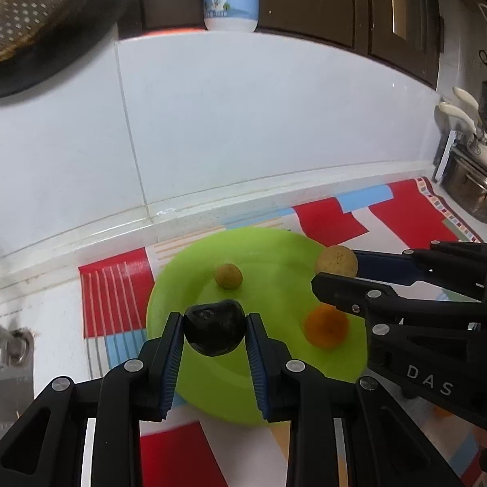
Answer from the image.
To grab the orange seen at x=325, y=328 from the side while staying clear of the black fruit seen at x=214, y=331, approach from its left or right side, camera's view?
Right.
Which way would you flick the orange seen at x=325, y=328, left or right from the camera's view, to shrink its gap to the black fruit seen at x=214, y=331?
Left.
